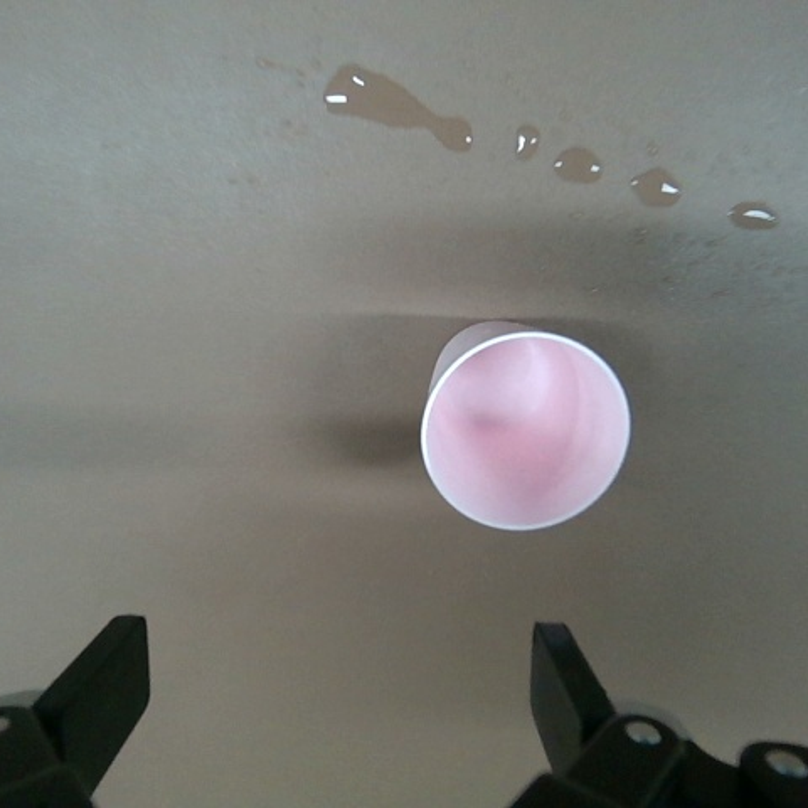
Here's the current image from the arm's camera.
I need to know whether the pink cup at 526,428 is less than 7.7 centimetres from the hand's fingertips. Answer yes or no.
no
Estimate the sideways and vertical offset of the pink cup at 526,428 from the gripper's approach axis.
right by 8.0 centimetres, then up by 4.0 centimetres
